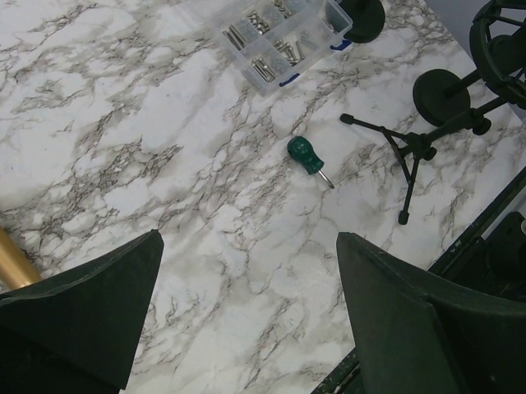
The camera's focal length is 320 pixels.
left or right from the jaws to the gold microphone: Left
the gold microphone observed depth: 14.2 inches
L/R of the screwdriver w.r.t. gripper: Right
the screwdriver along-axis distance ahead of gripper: 10.8 inches
